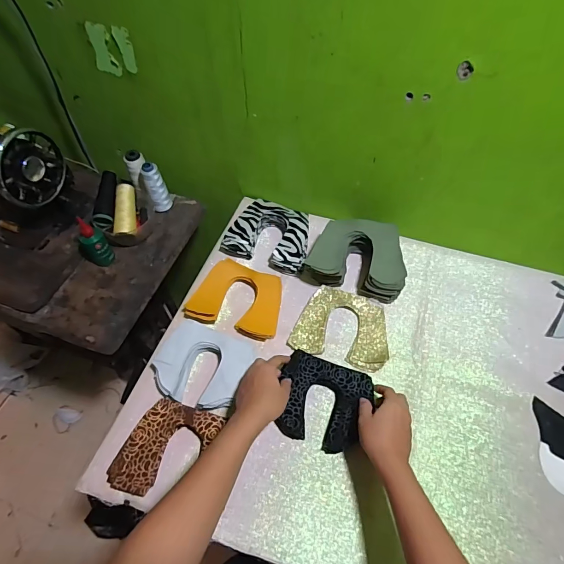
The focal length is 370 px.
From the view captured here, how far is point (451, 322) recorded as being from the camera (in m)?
0.667

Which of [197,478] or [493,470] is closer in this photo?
[197,478]

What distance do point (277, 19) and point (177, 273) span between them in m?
0.737

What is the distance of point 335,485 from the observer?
20.89 inches

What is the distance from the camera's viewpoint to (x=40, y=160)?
2.252ft

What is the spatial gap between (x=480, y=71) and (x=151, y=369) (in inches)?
25.73

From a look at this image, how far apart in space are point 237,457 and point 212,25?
625mm

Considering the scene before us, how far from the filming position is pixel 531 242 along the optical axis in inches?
26.96

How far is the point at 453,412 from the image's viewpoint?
583 millimetres

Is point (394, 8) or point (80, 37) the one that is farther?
point (80, 37)

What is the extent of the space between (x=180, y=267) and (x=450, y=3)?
34.92 inches

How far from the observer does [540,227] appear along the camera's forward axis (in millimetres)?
659

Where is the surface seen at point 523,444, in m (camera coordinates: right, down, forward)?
(0.361, 0.243, 0.553)

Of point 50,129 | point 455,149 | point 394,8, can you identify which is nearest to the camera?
point 394,8

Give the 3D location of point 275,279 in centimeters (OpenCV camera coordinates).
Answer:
(-1.1, -0.5, 68.3)

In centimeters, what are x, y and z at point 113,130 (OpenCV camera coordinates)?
(-38.8, -34.9, 85.1)

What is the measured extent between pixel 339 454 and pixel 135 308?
1.462 ft

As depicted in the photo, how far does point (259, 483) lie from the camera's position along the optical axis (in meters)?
0.534

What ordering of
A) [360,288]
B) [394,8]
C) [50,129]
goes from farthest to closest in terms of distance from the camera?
[50,129] → [360,288] → [394,8]

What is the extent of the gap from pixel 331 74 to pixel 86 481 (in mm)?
705

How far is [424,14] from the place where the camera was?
47.3 centimetres

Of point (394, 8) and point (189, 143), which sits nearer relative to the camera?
point (394, 8)

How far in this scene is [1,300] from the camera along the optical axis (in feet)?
2.279
